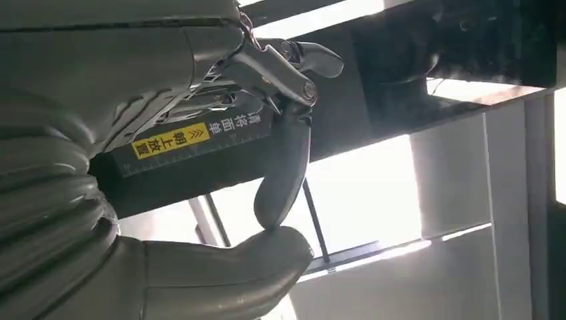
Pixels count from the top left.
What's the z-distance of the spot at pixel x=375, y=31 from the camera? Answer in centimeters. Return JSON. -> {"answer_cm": 32.4}
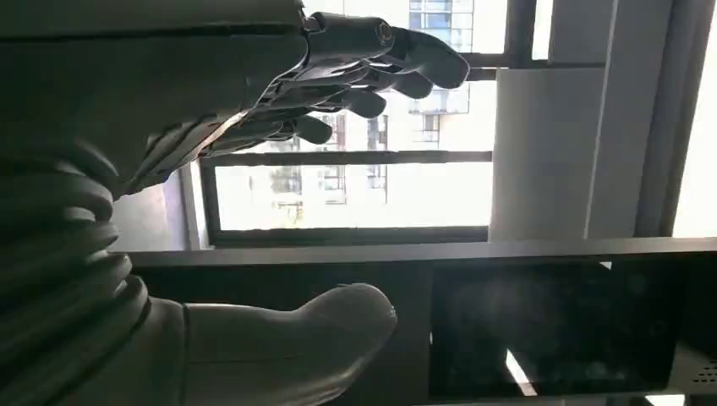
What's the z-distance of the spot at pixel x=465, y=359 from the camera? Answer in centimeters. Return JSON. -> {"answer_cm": 32.4}
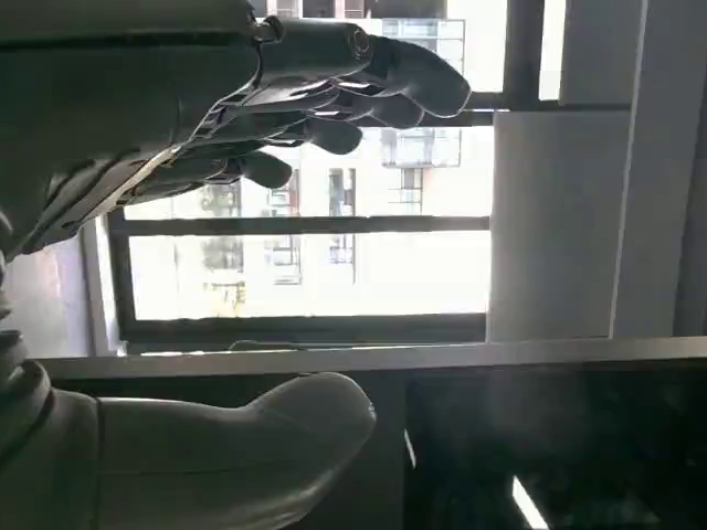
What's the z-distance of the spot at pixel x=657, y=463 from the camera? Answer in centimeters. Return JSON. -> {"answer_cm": 35.5}
